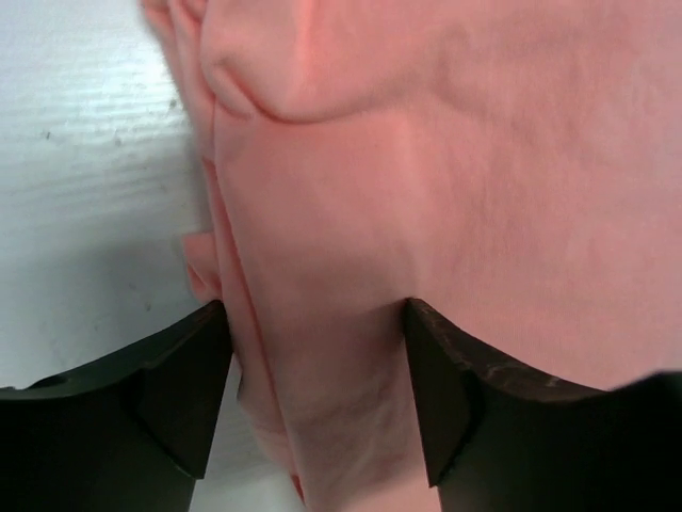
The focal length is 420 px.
### State whether the salmon t-shirt at (458, 181) appears left or right of the gripper.
Right

### Determine the axial distance between the fingertips and the salmon t-shirt at (458, 181). Answer in m.
0.029 meters

